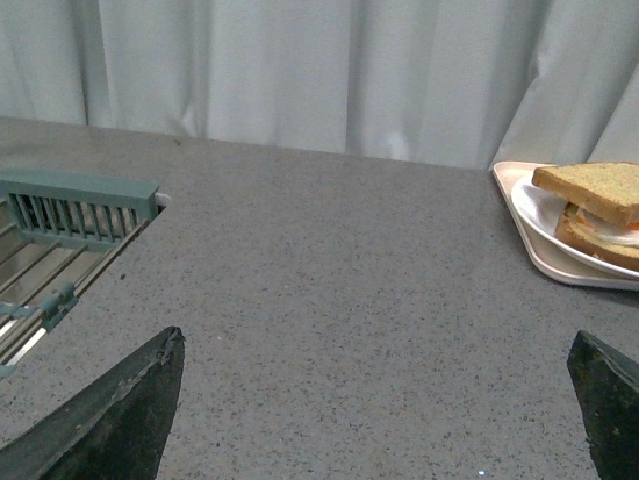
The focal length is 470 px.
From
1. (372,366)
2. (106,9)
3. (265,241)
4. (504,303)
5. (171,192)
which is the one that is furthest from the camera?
(106,9)

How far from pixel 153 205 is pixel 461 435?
1.378 ft

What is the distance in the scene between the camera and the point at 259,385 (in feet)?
1.012

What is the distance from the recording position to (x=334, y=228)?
1.637ft

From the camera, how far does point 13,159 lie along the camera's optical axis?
24.54 inches

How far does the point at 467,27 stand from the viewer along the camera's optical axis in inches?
22.12

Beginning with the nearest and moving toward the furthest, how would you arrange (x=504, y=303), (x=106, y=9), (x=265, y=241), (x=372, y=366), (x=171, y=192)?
(x=372, y=366), (x=504, y=303), (x=265, y=241), (x=171, y=192), (x=106, y=9)

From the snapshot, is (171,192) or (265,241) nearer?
(265,241)

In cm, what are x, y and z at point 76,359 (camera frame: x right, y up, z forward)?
(-17.1, -8.4, 32.5)

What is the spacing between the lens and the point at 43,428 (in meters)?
0.068

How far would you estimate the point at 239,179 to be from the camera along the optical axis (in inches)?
23.56

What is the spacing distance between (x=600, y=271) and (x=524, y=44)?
310 mm

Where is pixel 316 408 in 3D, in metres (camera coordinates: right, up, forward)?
(-0.002, -0.109, 0.294)

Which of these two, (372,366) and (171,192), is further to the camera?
(171,192)

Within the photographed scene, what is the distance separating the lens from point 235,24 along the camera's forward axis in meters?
0.606

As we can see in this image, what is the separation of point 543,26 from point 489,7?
66 millimetres

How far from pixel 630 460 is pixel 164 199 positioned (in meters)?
0.537

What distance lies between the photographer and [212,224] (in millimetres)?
496

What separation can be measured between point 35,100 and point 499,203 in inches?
27.07

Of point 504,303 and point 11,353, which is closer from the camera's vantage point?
point 11,353

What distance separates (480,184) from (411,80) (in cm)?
16.5

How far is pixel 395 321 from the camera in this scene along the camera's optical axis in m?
0.373

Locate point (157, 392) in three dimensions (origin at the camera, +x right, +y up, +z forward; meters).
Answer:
(-0.030, -0.028, 0.084)
